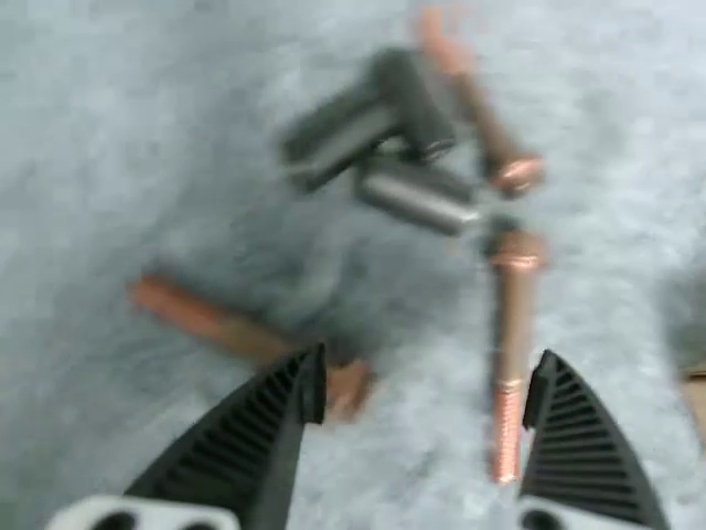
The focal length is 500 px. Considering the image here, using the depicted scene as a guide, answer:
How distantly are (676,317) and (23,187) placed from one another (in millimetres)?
211

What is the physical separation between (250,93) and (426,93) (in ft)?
0.186

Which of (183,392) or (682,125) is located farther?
(682,125)

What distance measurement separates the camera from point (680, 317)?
17.1cm

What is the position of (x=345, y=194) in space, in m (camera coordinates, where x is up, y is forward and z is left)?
(0.023, 0.160, 0.007)

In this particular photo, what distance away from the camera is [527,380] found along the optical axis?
15.3cm

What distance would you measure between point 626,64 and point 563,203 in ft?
0.211

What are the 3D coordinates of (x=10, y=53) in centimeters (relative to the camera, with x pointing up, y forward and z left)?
(6.5, 15.1, 10.9)

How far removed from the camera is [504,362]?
15.2 cm

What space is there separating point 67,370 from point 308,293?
0.069m

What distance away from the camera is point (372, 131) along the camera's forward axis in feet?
0.515

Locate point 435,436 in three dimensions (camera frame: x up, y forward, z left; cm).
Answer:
(-5.1, 14.9, -2.1)

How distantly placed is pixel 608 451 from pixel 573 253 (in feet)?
0.311

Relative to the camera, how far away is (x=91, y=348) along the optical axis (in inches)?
5.48

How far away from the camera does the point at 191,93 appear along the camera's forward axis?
0.520ft

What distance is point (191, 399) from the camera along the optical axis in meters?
0.141

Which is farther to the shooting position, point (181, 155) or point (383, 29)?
point (383, 29)

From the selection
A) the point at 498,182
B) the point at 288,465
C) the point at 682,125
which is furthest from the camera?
the point at 682,125

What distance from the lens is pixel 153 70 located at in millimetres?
158

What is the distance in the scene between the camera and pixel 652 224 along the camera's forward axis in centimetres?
17.7

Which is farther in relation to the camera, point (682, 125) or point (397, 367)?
point (682, 125)

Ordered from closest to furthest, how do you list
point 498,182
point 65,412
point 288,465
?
1. point 288,465
2. point 65,412
3. point 498,182

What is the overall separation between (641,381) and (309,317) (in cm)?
11.0
